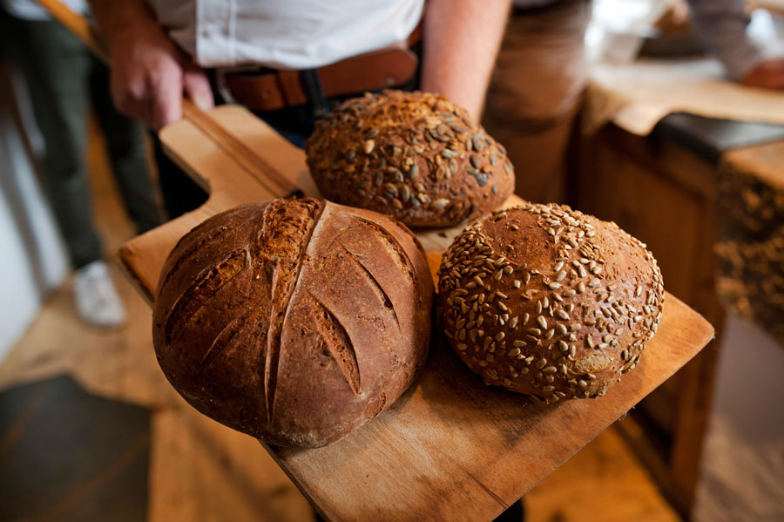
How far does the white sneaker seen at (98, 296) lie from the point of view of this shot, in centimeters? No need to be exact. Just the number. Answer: 184
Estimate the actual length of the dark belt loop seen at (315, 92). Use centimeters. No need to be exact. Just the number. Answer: 6
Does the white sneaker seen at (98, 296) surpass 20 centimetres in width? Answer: No
